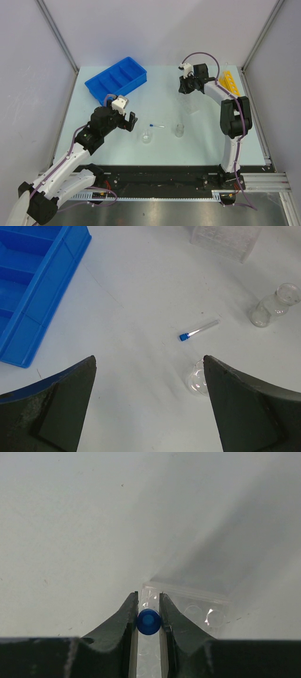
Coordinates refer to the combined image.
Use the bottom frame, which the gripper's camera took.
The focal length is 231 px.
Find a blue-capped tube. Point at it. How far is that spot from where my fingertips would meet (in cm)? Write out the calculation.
Where the fingertips would meet: pixel (149, 597), depth ≈ 14.9 cm
Blue-capped tube: pixel (149, 621), depth ≈ 10.8 cm
Forward = object depth - fingertip depth = 10.8 - 14.9 = -4.1 cm
Right of the fingertips ≈ 0.0 cm
Down from the fingertips ≈ 0.7 cm
Total distance = sqrt(forward^2 + right^2 + down^2) = sqrt((-4.1)^2 + 0.0^2 + 0.7^2) = 4.2 cm
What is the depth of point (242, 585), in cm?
21.8
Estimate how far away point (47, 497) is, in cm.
24.6
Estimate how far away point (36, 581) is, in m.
0.25
